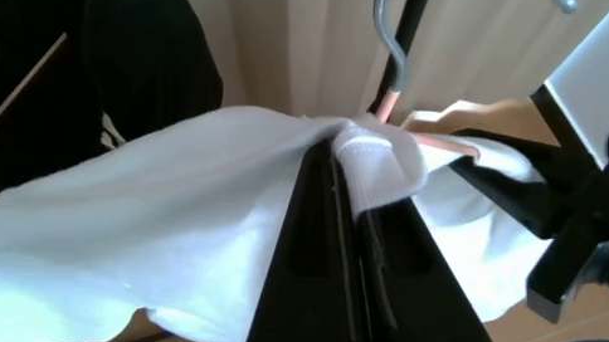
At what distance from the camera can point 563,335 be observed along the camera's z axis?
113.4cm

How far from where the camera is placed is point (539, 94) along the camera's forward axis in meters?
1.36

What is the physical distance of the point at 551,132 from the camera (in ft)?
4.33

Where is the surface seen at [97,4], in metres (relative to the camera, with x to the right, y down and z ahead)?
(-0.181, -0.147, 0.357)

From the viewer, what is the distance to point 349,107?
3.716 feet

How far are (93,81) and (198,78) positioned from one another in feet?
0.71

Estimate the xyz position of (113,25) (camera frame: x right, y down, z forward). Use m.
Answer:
(-0.179, -0.137, 0.383)

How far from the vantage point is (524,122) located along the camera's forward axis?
52.86 inches

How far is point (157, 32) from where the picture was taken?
44.8cm

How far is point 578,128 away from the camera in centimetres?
124.0

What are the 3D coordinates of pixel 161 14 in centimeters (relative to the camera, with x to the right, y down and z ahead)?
(-15.5, -17.1, 44.3)

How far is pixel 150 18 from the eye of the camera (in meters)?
0.43

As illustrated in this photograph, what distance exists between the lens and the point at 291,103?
3.460 ft

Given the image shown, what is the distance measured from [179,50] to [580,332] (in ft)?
4.23
